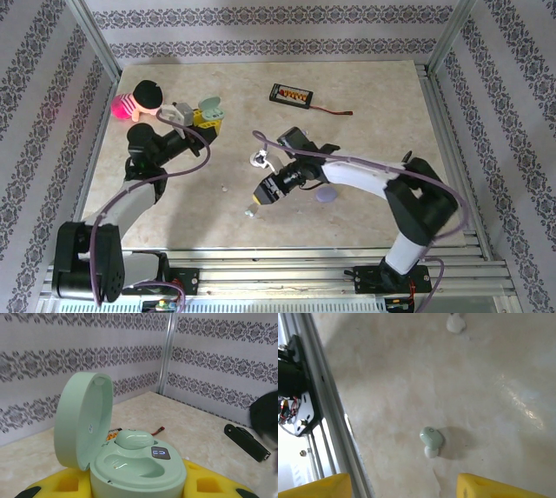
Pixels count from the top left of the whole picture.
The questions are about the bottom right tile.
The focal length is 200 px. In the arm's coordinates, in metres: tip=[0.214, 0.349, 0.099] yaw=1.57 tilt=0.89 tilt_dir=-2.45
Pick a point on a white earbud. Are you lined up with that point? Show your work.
White earbud: at (457, 319)
Going straight down, the gripper lands at: (468, 467)
Offset right in the picture ≈ 0.005 m (measured parallel to the ground, though from here the point appears left of the landing spot)
Offset up in the picture ≈ 0.126 m
Picture right, in the arm's axes = (cos(yaw), sin(yaw)) = (cos(1.57), sin(1.57)) = (0.001, 1.000)
Picture up, in the arm's axes = (-sin(yaw), cos(yaw)) = (-1.000, 0.001)
Move = offset right × picture right + offset up × picture up = 0.005 × (0.001, 1.000) + 0.126 × (-1.000, 0.001) = (-0.126, 0.005) m
Goal = tip + move = (0.214, 0.349) + (-0.126, 0.005) = (0.088, 0.354) m
Distance to move = √((-0.126)² + 0.005²) = 0.126 m
Lined up (within 0.02 m)? 0.126 ≥ 0.02, so no
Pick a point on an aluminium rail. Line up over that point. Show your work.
Aluminium rail: at (327, 412)
Going straight down, the gripper lands at: (468, 467)
Offset right in the picture ≈ -0.211 m
Offset up in the picture ≈ 0.070 m
Picture right, in the arm's axes = (cos(yaw), sin(yaw)) = (cos(1.57), sin(1.57)) = (0.001, 1.000)
Picture up, in the arm's axes = (-sin(yaw), cos(yaw)) = (-1.000, 0.001)
Move = offset right × picture right + offset up × picture up = -0.211 × (0.001, 1.000) + 0.070 × (-1.000, 0.001) = (-0.070, -0.211) m
Goal = tip + move = (0.214, 0.349) + (-0.070, -0.211) = (0.144, 0.138) m
Distance to move = √((-0.070)² + (-0.211)²) = 0.222 m
Lined up before moving (within 0.02 m)? 0.222 ≥ 0.02, so no
